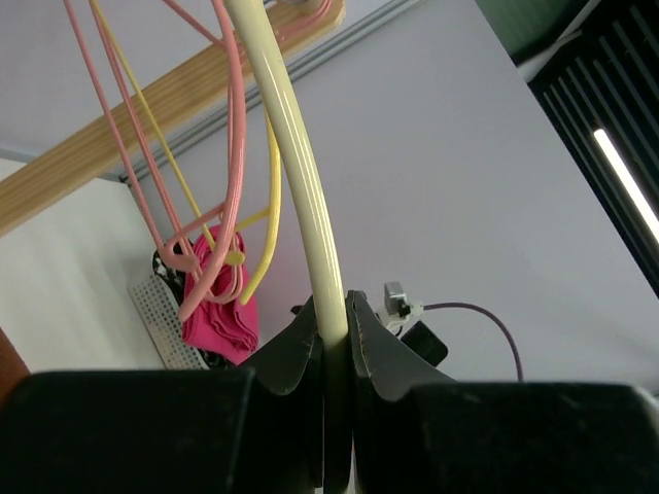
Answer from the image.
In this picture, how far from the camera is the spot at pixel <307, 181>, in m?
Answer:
0.089
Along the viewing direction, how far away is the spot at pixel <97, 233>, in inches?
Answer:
31.9
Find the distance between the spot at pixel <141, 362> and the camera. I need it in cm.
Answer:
73.6
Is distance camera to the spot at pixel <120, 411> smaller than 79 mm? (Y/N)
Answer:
Y.
